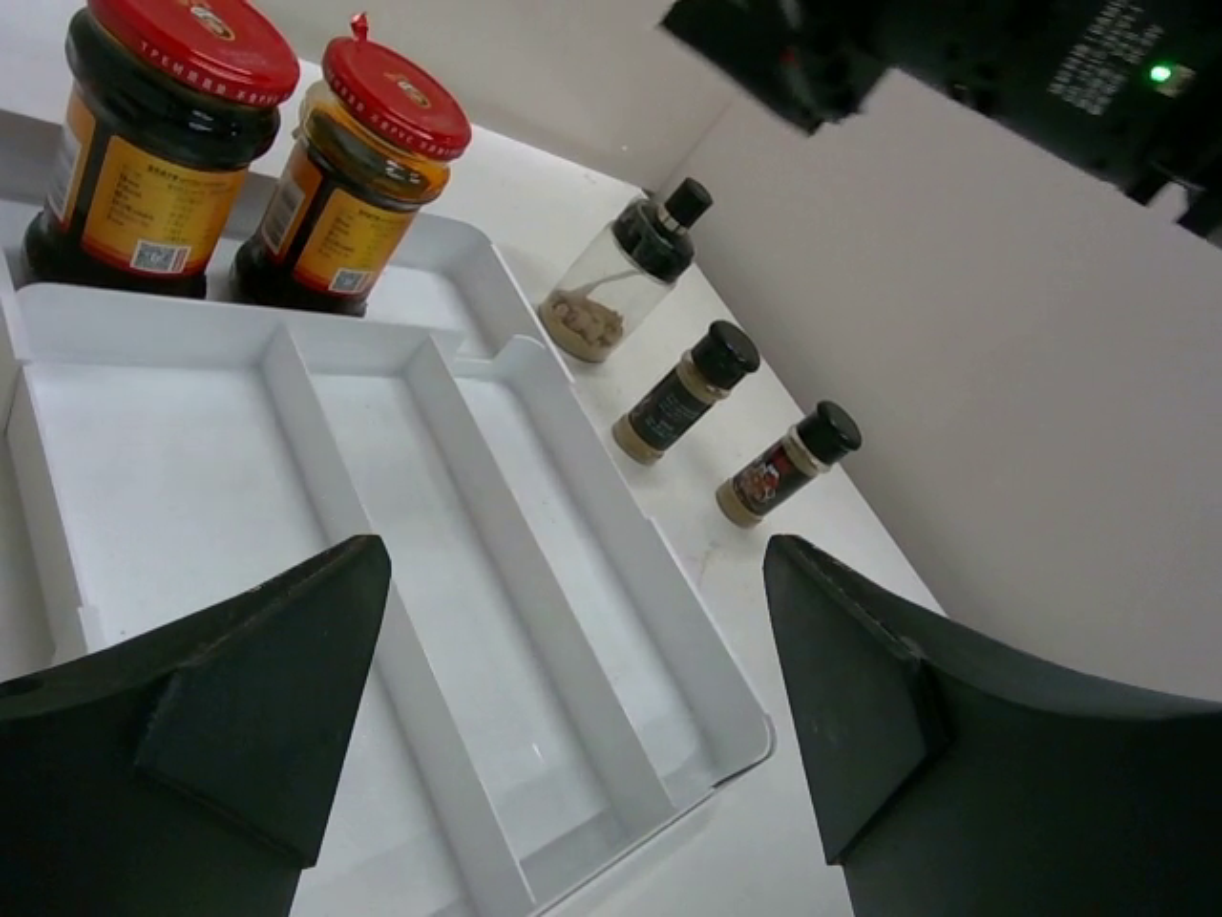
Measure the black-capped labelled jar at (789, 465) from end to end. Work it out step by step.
Actual size: about 11.1 cm
Edges: (728, 517), (850, 416)
Size in the image = sqrt((850 - 728)^2 + (517 - 416)^2) = 158 px
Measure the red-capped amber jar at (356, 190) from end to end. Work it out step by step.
Actual size: about 11.8 cm
Edges: (305, 308), (411, 64)
Size in the image = sqrt((411 - 305)^2 + (308 - 64)^2) = 266 px
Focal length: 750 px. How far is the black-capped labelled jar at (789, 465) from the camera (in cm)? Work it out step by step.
Distance = focal length * actual size / size in the image = 750 * 11.1 / 158 = 52.7 cm
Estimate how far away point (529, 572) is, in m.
0.352
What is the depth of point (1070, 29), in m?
0.219
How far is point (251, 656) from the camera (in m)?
0.093
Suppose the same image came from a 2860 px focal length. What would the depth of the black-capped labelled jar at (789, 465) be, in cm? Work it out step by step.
Distance = focal length * actual size / size in the image = 2860 * 11.1 / 158 = 200.9 cm
